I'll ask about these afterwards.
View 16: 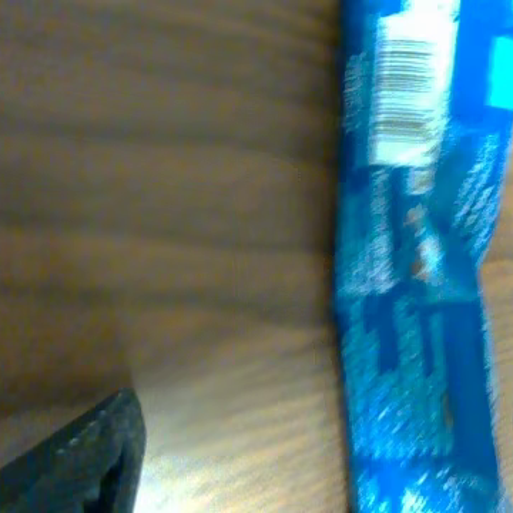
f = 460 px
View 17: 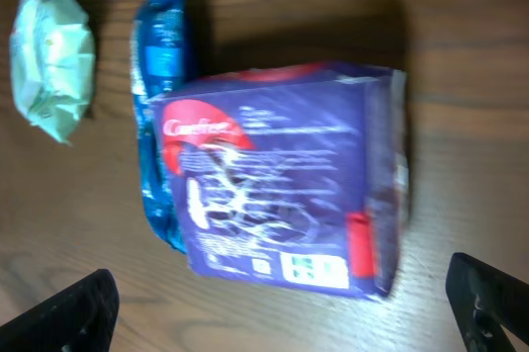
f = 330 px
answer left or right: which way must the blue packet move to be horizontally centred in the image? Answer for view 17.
right
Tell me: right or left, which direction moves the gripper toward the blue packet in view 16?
right
